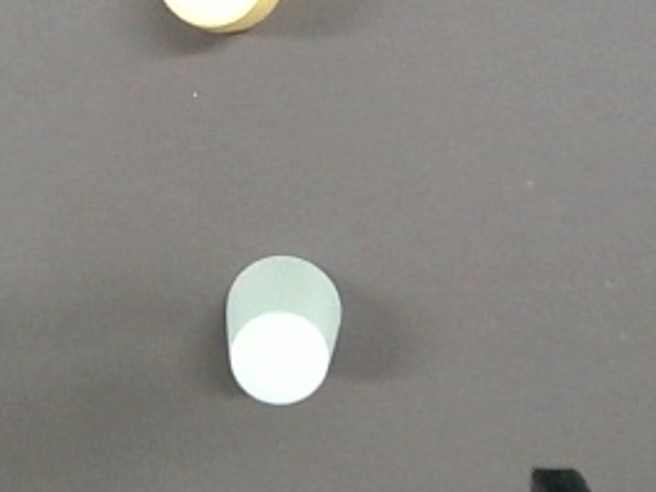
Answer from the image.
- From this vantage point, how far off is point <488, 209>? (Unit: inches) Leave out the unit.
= 24.4
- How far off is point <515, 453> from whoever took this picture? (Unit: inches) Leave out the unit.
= 26.3
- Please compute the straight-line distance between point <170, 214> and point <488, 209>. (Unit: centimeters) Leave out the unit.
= 20.4
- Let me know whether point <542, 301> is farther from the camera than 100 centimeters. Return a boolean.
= false
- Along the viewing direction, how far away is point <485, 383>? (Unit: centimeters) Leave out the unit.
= 65.4
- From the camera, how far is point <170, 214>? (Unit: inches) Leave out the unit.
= 24.3
